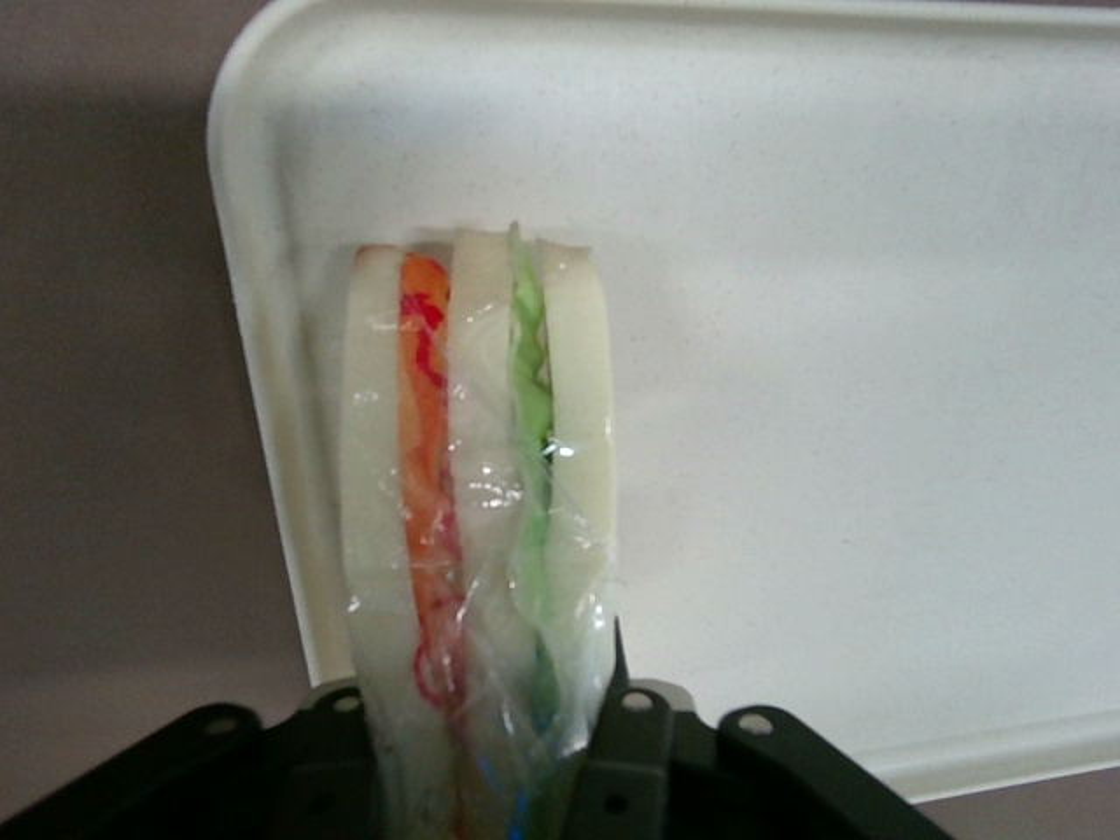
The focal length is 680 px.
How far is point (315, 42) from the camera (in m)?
0.130
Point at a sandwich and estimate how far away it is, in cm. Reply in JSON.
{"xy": [476, 508], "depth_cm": 11.2}
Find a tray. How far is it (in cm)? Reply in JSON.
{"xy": [840, 350], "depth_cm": 18.4}
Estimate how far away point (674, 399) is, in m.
0.180
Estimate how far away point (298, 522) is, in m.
0.175
